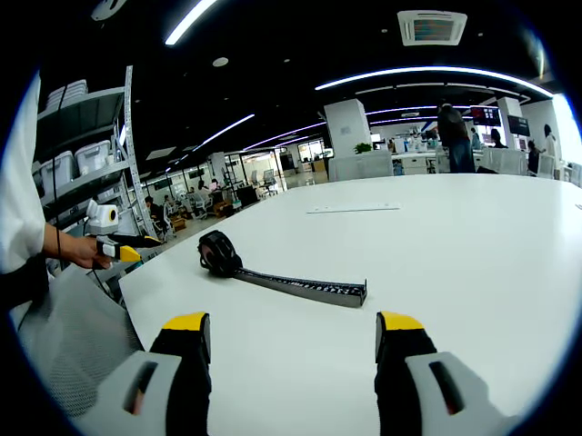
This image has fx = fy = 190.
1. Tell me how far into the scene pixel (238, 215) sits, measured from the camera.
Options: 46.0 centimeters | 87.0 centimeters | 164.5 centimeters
87.0 centimeters
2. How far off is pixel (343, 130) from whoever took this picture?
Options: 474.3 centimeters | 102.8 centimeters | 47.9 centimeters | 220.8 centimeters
474.3 centimeters
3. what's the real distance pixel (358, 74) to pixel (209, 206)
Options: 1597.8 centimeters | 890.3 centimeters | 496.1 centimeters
496.1 centimeters
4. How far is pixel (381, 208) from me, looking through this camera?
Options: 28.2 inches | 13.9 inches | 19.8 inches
19.8 inches
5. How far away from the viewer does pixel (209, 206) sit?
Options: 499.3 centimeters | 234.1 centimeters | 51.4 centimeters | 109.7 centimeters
499.3 centimeters
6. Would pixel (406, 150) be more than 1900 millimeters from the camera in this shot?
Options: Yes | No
Yes
